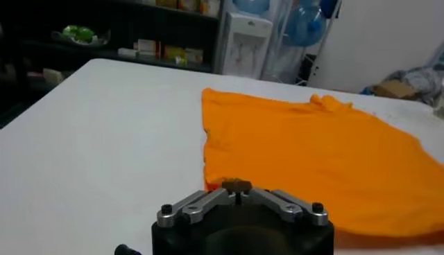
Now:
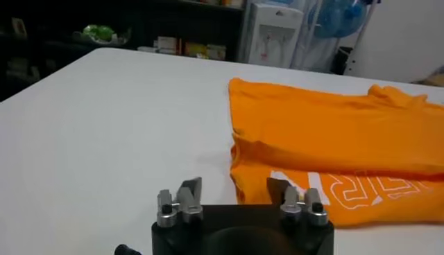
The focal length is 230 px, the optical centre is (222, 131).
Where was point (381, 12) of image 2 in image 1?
[341, 24]
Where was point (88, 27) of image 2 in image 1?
[68, 27]
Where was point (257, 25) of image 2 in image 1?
[231, 34]
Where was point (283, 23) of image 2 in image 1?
[255, 32]
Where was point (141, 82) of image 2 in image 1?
[132, 91]
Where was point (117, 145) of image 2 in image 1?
[121, 140]
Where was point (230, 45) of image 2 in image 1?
[207, 50]
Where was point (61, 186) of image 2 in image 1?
[88, 166]
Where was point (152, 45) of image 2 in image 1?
[132, 47]
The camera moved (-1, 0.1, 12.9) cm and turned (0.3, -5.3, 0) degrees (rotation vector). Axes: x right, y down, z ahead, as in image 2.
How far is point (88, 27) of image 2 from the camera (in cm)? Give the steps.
In image 1: (68, 27)
Lens distortion: small
Without the rotation = (68, 27) rotated by (-0.3, 5.3, 0) degrees = (97, 34)
Shift in x = 97 - 88 = 9 px, too small to triangulate
Depth by eye: about 155.4 cm
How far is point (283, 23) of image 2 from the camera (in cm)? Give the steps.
In image 1: (255, 32)
Lens distortion: small
Without the rotation = (255, 32) rotated by (-0.3, 5.3, 0) degrees = (277, 32)
Shift in y = 32 - 23 = 9 px, too small to triangulate
Depth by eye: about 139.5 cm
